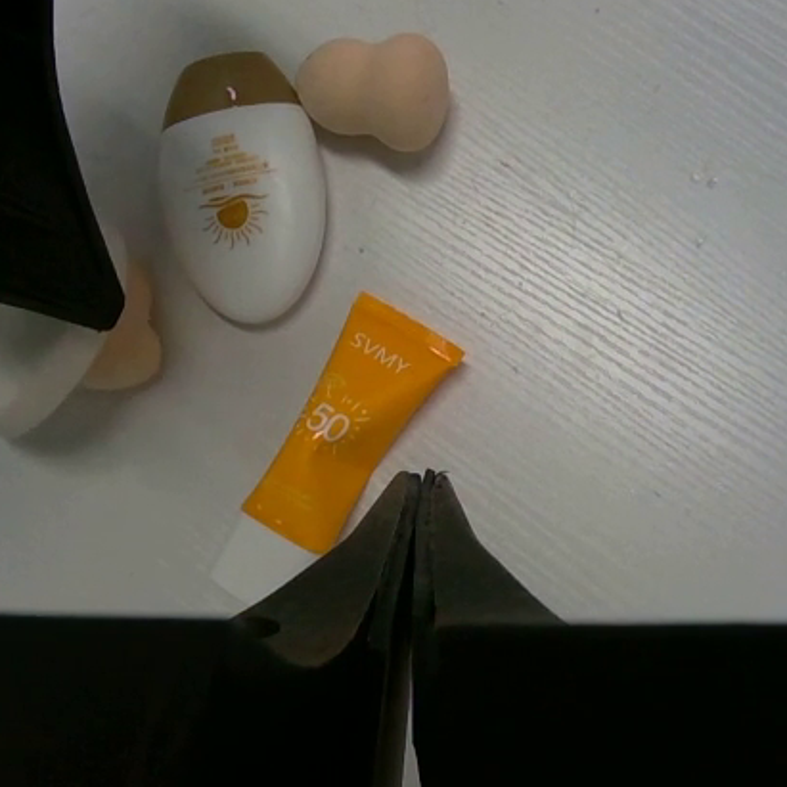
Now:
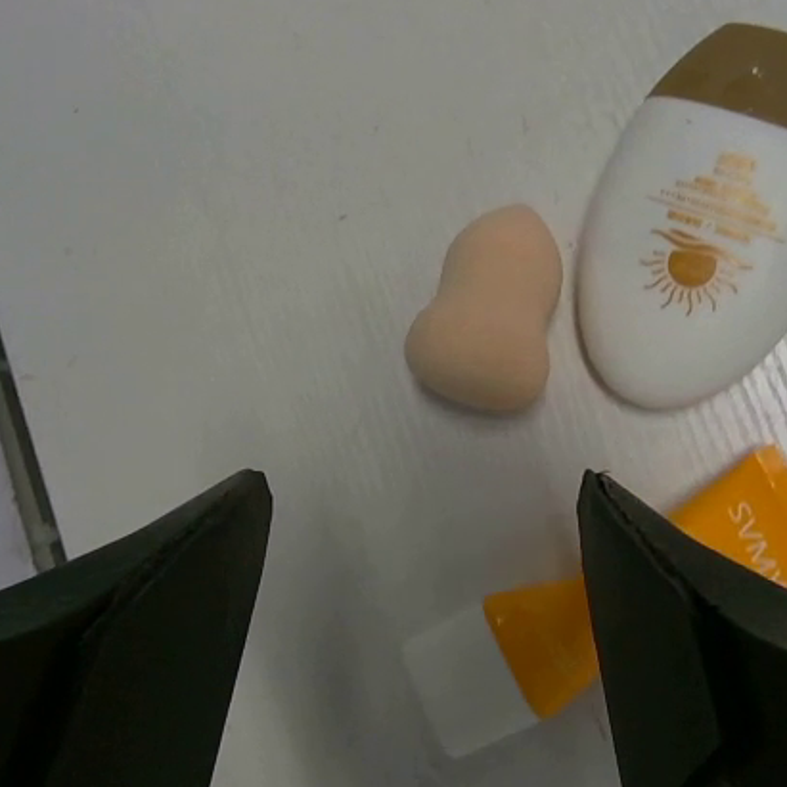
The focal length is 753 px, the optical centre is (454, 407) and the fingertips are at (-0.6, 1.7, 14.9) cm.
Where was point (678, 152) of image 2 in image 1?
[189, 153]
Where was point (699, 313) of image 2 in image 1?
[255, 238]
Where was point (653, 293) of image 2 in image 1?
[221, 243]
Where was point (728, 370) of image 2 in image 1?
[305, 265]
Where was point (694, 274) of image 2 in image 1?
[237, 218]
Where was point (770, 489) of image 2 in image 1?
[374, 317]
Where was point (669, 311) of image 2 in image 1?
[236, 248]
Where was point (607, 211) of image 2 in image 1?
[168, 211]
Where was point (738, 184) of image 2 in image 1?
[232, 152]
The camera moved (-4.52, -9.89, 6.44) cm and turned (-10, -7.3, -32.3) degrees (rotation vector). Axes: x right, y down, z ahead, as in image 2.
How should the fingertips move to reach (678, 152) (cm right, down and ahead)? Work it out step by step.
Match in image 1: (189, 153)
Lens distortion: small
Without the rotation = (189, 153) rotated by (10, 7.3, 32.3) degrees = (492, -76)
Shift in y = -76 - 152 = -228 px
Pixels from centre = -76 - 407 = -483 px
Depth = (focal length * move down - pixels from centre * move ahead) / shift = (753 * (-9.89) - (-483) * 6.44) / (-228) = (-7447.17 - (-3110.52)) / (-228) = -4336.65 / (-228) = 19.0 cm
Right of the camera = (x - centre x) * depth / focal length = (678 - 454) * 19.0 / 753 = 5.7 cm
Down from the camera = (y - centre y) * depth / focal length = (152 - 407) * 19.0 / 753 = -6.4 cm
Offset = (right, down, depth) - fingertips = (5.7, -6.4, 19.0) - (-0.6, 1.7, 14.9) = (6.3, -8.1, 4.1) cm
If I closed now, would that point be between the fingertips? no
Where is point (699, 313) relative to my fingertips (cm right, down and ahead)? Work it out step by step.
Match in image 1: (255, 238)
Lens distortion: small
Without the rotation = (255, 238) rotated by (10, 7.3, 32.3) degrees = (504, 44)
Shift in y = 44 - 313 = -269 px
Pixels from centre = 44 - 407 = -363 px
Depth = (focal length * move down - pixels from centre * move ahead) / shift = (753 * (-9.89) - (-363) * 6.44) / (-269) = (-7447.17 - (-2337.72)) / (-269) = -5109.45 / (-269) = 19.0 cm
Right of the camera = (x - centre x) * depth / focal length = (699 - 454) * 19.0 / 753 = 6.2 cm
Down from the camera = (y - centre y) * depth / focal length = (313 - 407) * 19.0 / 753 = -2.4 cm
Offset = (right, down, depth) - fingertips = (6.2, -2.4, 19.0) - (-0.6, 1.7, 14.9) = (6.8, -4.1, 4.1) cm
If I closed now, would that point be between the fingertips? no
